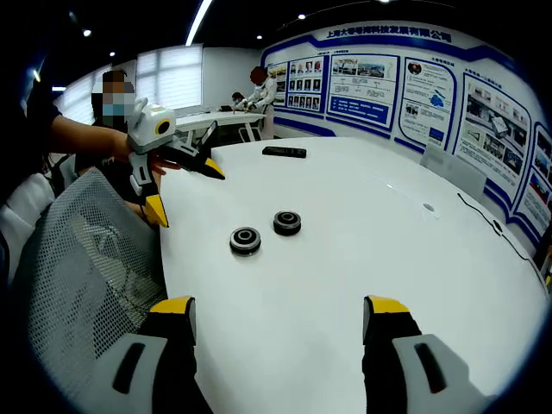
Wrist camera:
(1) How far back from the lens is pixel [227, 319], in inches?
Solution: 6.5 inches or so.
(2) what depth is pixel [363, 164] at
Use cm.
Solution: Somewhere near 61.4 centimeters.
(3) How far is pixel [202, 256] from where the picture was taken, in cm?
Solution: Pixel [202, 256] sits about 23.3 centimeters away.
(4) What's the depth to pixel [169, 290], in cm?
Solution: It's about 18.1 centimeters away.
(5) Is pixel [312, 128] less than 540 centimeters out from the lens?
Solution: Yes.
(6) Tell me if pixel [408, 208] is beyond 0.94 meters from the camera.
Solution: No.
